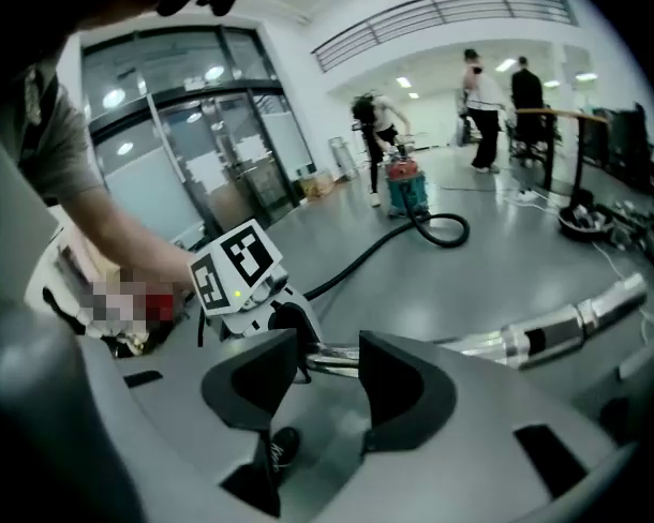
[INFO] line length the spot at pixel <239, 196> to the spot at pixel <235, 302> (feet): 9.1
[INFO] depth to the spot at pixel <186, 163> (feet): 5.2
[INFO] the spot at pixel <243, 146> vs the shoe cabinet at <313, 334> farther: not in this picture
[INFO] the spot at pixel <341, 111> to the vacuum cleaner at <405, 185> straight line (feet): 14.4
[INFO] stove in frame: nope
